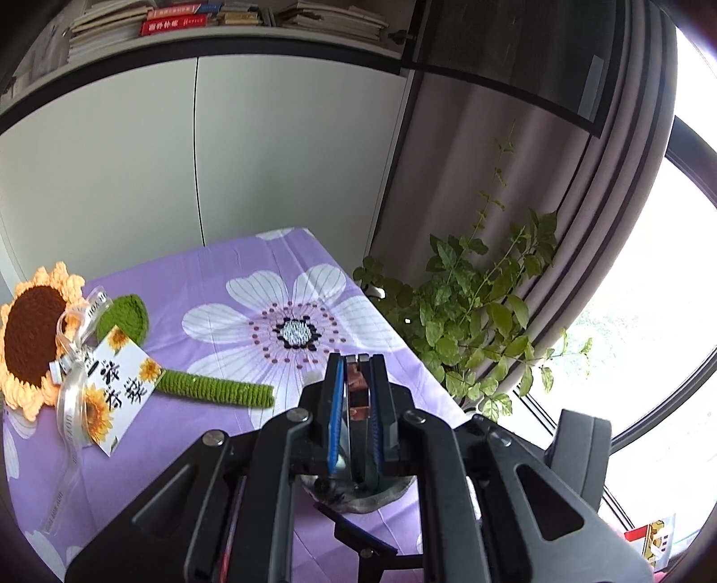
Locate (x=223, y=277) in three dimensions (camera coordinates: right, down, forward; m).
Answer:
(-0.185, -0.022, 0.342)

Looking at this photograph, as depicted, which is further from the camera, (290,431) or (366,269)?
(366,269)

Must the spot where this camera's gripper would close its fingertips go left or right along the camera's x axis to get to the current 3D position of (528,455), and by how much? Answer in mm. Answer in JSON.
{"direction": "right", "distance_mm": 47}

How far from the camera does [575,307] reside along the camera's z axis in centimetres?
49.1

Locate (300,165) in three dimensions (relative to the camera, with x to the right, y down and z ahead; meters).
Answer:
(-0.142, -0.304, 0.595)

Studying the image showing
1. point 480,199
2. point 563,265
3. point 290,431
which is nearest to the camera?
point 290,431

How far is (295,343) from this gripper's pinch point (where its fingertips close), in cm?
17.7

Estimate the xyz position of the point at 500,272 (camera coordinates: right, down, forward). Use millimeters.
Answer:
(310, -46, 550)

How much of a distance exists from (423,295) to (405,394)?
451 millimetres

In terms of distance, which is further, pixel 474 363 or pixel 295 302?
pixel 474 363

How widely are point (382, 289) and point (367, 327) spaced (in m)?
0.333

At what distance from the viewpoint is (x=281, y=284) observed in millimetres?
355

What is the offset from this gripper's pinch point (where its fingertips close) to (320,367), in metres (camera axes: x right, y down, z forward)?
(-0.041, 0.042, 0.147)

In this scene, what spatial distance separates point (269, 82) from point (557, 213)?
2.204 feet

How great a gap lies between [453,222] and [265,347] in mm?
611

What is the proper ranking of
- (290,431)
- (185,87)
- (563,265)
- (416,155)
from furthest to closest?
(416,155) → (563,265) → (185,87) → (290,431)

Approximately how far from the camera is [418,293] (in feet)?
1.762

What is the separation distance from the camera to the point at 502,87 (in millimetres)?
397

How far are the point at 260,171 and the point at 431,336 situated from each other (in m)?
0.501

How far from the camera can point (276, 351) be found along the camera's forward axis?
0.280 m

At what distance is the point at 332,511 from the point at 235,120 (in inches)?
24.15

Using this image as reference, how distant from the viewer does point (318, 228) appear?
0.766 m

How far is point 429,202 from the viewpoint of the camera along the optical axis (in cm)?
75.4

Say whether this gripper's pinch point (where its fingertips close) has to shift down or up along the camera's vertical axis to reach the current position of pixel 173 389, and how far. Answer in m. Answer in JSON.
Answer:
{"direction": "down", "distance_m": 0.054}

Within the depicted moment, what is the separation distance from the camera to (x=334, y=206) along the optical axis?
0.746 meters

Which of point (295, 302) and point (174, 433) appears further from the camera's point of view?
point (295, 302)

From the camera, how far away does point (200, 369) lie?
24.1cm
